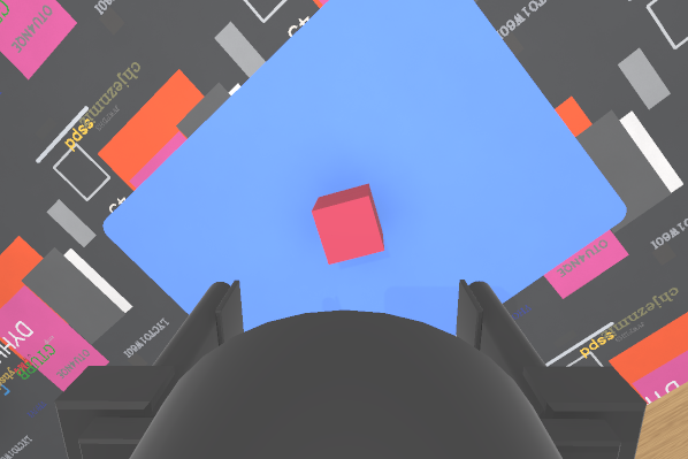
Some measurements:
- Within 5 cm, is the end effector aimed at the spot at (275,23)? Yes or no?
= no
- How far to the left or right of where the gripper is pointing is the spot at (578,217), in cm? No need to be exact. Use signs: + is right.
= 15
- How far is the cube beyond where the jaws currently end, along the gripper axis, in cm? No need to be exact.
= 11
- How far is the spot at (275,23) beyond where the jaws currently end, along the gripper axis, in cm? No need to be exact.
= 15
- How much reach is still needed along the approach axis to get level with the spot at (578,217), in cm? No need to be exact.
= 14
